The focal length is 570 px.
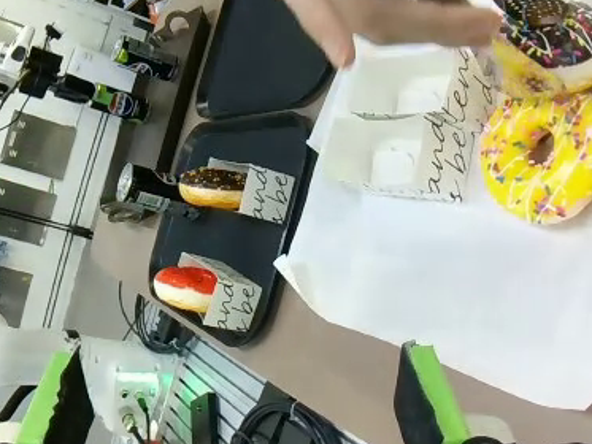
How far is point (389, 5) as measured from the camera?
9.76 inches

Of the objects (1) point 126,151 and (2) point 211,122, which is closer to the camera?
(2) point 211,122

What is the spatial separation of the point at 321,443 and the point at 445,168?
0.42 meters

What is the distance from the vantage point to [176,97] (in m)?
0.91

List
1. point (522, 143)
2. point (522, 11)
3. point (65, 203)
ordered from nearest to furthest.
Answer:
point (522, 11) → point (522, 143) → point (65, 203)

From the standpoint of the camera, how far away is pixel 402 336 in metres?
0.40

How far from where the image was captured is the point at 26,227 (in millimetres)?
4115

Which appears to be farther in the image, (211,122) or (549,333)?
(211,122)

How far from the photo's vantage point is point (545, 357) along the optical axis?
313mm

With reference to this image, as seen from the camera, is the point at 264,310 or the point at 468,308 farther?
the point at 264,310

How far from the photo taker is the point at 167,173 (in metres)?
0.90

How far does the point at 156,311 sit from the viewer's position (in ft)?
3.64

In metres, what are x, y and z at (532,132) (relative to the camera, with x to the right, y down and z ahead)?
(0.149, -0.054, 0.338)

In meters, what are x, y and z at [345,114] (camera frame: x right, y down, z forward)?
(0.044, -0.093, 0.496)

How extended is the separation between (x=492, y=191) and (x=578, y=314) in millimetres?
95

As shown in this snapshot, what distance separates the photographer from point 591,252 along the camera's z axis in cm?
30.5

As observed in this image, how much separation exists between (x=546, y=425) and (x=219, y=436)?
662 millimetres

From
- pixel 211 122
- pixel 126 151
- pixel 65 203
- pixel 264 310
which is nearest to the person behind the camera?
pixel 264 310

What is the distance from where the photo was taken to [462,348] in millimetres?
365

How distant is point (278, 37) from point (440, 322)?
1.526 ft

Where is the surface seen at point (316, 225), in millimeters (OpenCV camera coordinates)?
(18, 4, 504)

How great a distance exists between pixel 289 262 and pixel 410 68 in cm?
19.4

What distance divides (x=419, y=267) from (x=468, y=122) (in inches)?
4.35
